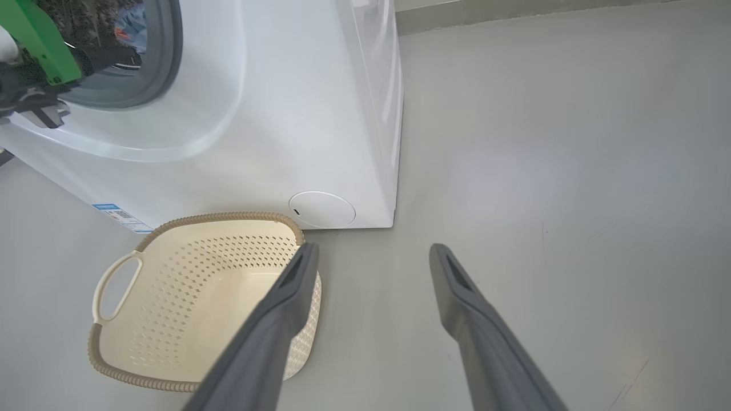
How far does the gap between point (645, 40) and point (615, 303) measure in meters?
0.677

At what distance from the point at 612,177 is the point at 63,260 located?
1120mm

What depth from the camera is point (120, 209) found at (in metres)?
0.498

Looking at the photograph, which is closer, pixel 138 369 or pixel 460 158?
pixel 138 369

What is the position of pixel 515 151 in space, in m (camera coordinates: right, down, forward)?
(0.273, -0.099, 0.509)

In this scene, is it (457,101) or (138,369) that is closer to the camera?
(138,369)

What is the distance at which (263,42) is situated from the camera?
23.0 cm

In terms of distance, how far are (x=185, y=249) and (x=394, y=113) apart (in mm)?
399

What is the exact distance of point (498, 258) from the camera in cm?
40.2

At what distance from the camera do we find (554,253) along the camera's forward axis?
387 millimetres

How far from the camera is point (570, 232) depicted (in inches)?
15.77

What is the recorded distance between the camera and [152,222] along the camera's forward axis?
52.5cm

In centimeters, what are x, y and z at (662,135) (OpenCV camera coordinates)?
(50.6, -12.2, 45.9)

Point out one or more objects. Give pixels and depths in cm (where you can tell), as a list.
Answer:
- cream basket [188, 297]: 45.1 cm
- white washing machine [297, 113]: 28.5 cm
- round white cover [321, 209]: 42.4 cm
- blue label [117, 214]: 52.0 cm
- pale skirting strip [514, 11]

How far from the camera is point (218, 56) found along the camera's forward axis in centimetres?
25.9

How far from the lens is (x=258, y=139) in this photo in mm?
322

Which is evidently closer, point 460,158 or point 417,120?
point 460,158

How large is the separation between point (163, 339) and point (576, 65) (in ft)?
3.120
